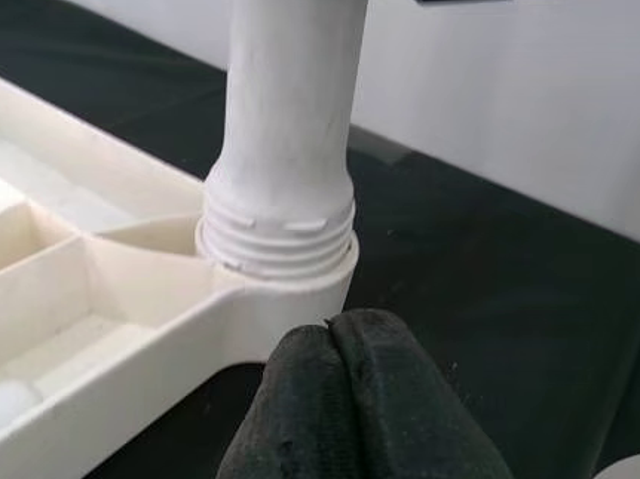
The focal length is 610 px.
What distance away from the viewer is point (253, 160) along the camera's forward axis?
18.9 cm

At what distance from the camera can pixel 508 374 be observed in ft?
0.775

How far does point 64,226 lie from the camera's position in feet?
0.737

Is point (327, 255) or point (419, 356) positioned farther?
point (327, 255)

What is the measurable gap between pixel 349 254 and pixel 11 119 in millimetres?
209

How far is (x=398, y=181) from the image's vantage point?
35.1 centimetres

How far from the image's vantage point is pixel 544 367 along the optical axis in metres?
0.242

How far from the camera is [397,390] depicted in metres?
0.069

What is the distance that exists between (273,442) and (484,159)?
33.2 cm

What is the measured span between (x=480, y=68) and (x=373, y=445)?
0.324m

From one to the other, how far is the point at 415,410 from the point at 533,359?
0.196 meters

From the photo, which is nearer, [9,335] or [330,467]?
[330,467]

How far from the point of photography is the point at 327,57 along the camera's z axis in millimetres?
170

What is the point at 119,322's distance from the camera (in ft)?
0.752

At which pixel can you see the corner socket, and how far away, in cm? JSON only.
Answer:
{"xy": [278, 240], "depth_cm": 19.9}

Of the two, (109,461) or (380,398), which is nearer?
(380,398)

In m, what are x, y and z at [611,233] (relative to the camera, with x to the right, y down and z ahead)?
(0.160, -0.003, 0.341)

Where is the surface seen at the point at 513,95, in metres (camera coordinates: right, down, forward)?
(0.108, -0.080, 0.350)
